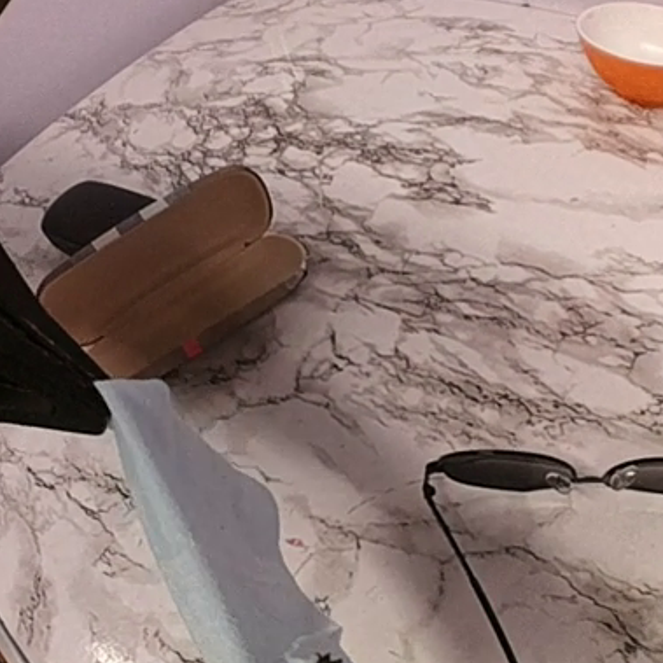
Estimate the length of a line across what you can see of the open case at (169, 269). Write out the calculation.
Physical size: about 8.7 cm
Opposite edges: (135, 215), (214, 342)
Apparent size = sqrt((214 - 135)^2 + (342 - 215)^2) = 150 px
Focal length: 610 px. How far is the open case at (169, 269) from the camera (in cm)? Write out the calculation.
Depth = focal length * physical size / apparent size = 610 * 8.7 / 150 = 35.4 cm
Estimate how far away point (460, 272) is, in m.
0.34
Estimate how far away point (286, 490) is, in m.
0.30
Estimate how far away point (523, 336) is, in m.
0.31
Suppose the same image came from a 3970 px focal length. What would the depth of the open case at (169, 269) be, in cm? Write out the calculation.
Depth = focal length * physical size / apparent size = 3970 * 8.7 / 150 = 230.3 cm
